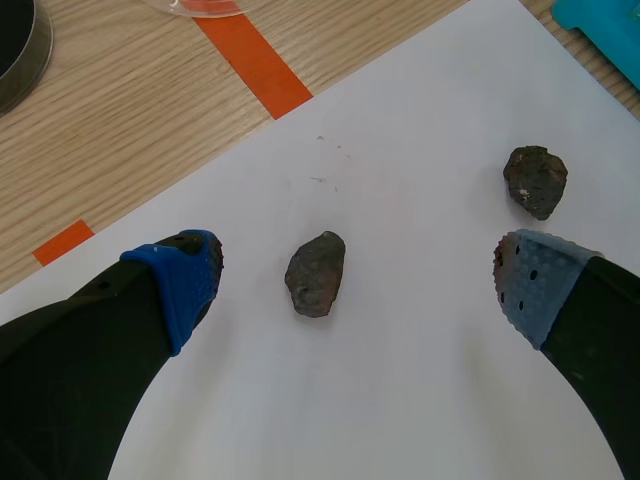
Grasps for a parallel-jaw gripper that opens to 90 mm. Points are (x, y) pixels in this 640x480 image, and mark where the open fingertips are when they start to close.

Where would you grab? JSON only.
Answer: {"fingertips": [[483, 185], [571, 192]]}

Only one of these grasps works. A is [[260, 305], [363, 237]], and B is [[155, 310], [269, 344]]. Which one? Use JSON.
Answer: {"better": "A", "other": "misses"}

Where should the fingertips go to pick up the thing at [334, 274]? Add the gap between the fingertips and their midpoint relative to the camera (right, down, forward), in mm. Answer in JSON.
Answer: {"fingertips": [[257, 259], [366, 288]], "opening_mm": 40, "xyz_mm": [-4, 10, 141]}

